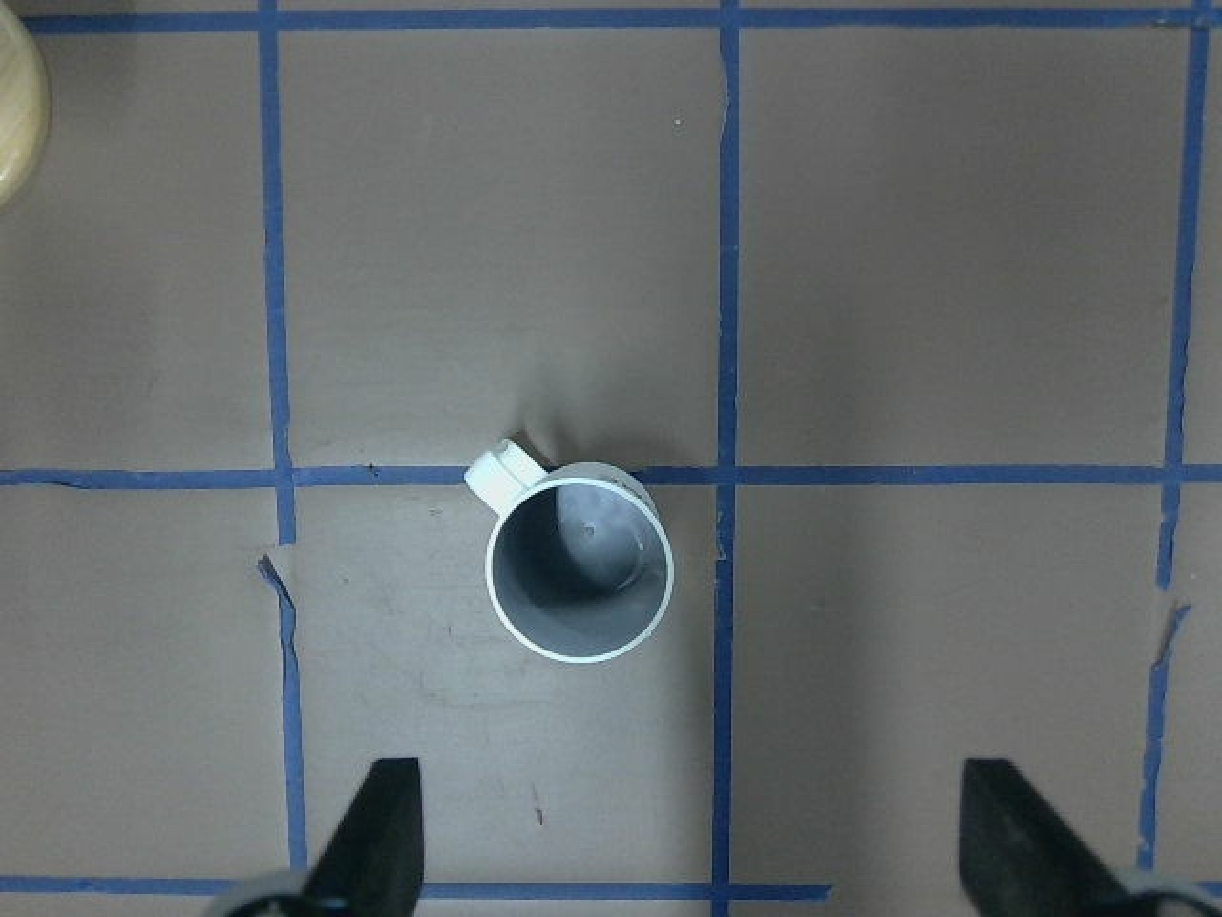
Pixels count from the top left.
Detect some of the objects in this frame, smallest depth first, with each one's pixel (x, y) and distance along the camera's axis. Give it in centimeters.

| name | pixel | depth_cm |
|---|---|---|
| cream round object | [23, 81] | 43.6 |
| white mug | [579, 568] | 49.0 |

